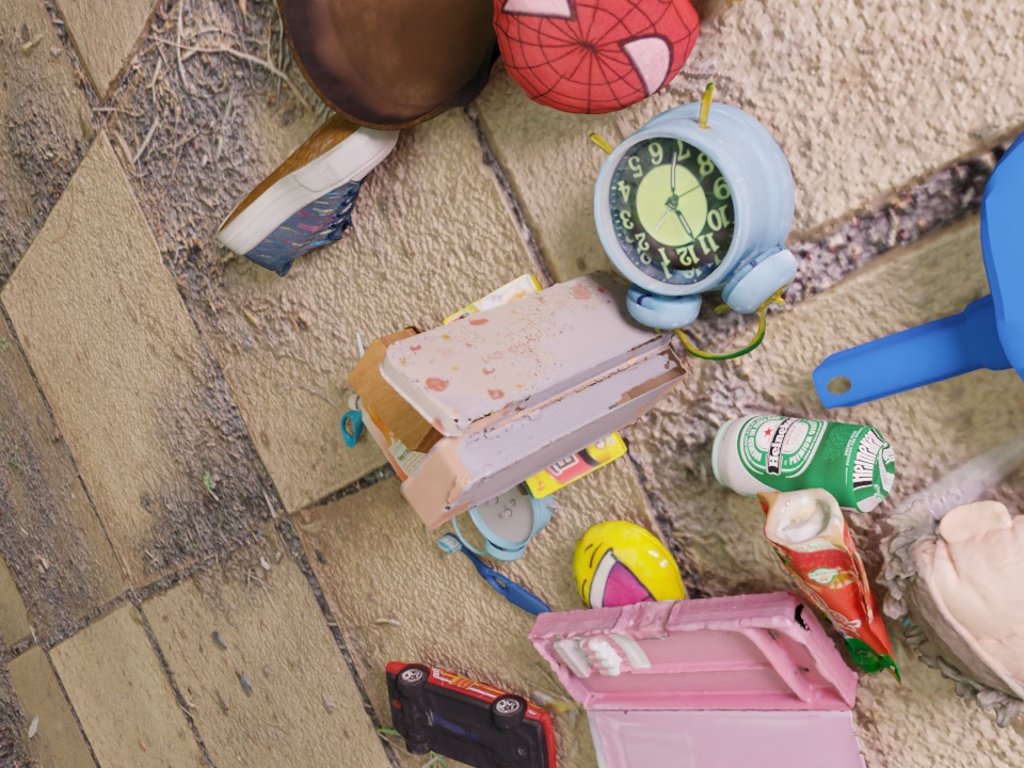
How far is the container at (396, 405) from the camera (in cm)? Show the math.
Edge pixels: (397, 331), (425, 453)
Actual size ~ 10.4 cm
Size in pixels = sqrt((425 - 397)**2 + (453 - 331)**2) = 125 px
Focal length ~ 980 px
Depth = focal length * actual size / size in pixels = 980 * 10.4 / 125 = 81.5 cm
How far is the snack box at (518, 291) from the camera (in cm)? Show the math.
Edge pixels: (486, 294), (583, 478)
Actual size ~ 15.4 cm
Size in pixels = sqrt((583 - 486)**2 + (478 - 294)**2) = 208 px
Depth = focal length * actual size / size in pixels = 980 * 15.4 / 208 = 72.6 cm
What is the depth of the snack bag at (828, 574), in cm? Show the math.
Edge pixels: (793, 490), (866, 673)
Actual size ~ 11.9 cm
Size in pixels = sqrt((866 - 793)**2 + (673 - 490)**2) = 197 px
Depth = focal length * actual size / size in pixels = 980 * 11.9 / 197 = 59.2 cm
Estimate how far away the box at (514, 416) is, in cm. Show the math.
Edge pixels: (403, 484), (672, 340)
Actual size ~ 19.4 cm
Size in pixels = sqrt((672 - 403)**2 + (484 - 340)**2) = 305 px
Depth = focal length * actual size / size in pixels = 980 * 19.4 / 305 = 62.3 cm
